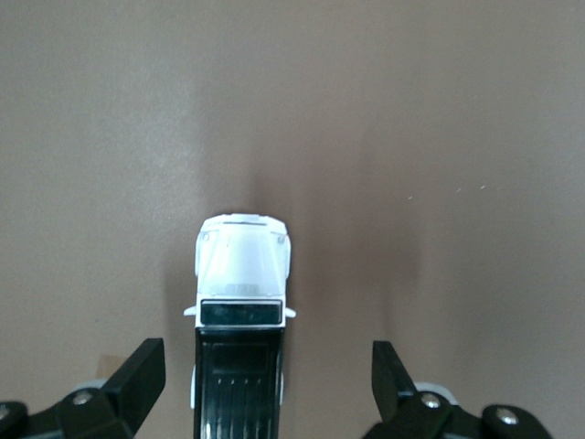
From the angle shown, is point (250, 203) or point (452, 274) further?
point (452, 274)

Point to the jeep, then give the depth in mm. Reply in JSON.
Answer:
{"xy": [243, 265], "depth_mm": 187}

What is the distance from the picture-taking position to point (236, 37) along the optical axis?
0.651 feet

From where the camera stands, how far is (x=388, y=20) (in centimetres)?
20.8

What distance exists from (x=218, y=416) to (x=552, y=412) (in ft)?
0.812

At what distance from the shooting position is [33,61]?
187mm

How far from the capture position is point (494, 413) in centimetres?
9.8

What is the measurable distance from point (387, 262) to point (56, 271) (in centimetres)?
19.8

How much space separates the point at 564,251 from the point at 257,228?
215 mm

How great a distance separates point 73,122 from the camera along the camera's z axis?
0.193 metres

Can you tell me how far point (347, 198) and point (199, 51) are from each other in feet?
0.394

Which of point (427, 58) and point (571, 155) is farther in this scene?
point (571, 155)

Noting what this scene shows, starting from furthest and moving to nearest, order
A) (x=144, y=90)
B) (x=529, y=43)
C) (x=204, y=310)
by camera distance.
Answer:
(x=529, y=43)
(x=144, y=90)
(x=204, y=310)

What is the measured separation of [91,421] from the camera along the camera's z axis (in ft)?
0.317

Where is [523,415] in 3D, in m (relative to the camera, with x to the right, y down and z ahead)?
(0.062, 0.053, 0.095)

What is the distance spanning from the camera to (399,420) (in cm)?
9.5

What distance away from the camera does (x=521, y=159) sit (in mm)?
230

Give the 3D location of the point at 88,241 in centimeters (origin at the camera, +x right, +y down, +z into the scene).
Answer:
(-11.9, 1.2, 20.2)
